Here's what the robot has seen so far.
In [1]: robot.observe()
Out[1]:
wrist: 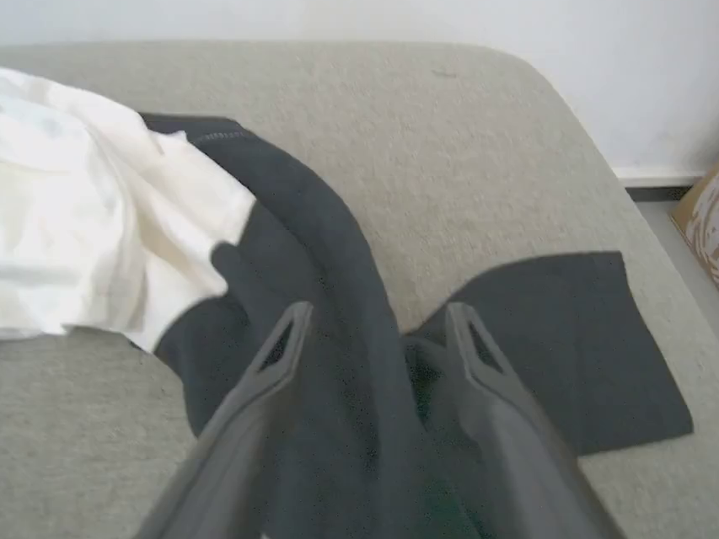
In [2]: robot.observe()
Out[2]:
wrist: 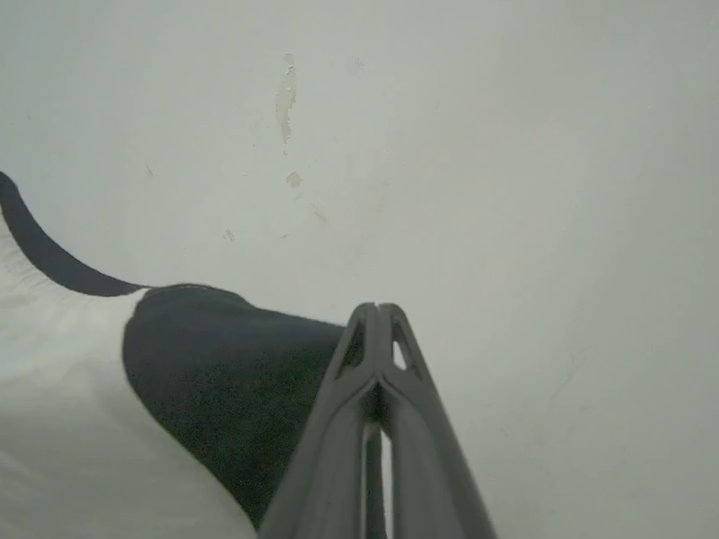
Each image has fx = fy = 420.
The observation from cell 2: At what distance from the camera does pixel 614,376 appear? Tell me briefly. I'd say 36.6 cm.
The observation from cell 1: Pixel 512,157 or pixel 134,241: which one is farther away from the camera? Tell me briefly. Pixel 512,157, it's more distant.
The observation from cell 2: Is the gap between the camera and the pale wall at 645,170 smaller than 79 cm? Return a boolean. true
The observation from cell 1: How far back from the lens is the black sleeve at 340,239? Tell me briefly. Looks like 18.7 cm.
